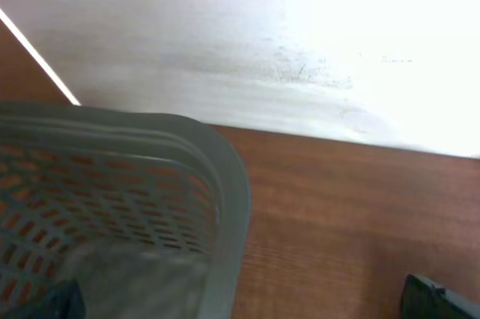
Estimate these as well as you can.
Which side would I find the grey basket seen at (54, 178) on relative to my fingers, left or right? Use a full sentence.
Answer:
Horizontally, the grey basket seen at (54, 178) is offset from the gripper to the left.
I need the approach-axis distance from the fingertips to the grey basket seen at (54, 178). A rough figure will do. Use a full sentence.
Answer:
Counting only the direction the gripper points, the grey basket seen at (54, 178) is ahead of the jaw tips by 0.21 metres.
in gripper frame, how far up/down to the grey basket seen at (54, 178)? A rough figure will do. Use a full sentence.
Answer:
The TCP, moving up or down in the gripper's frame to center on the grey basket seen at (54, 178), needs to go 0.06 metres down.
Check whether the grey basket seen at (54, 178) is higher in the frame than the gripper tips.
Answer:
Yes.
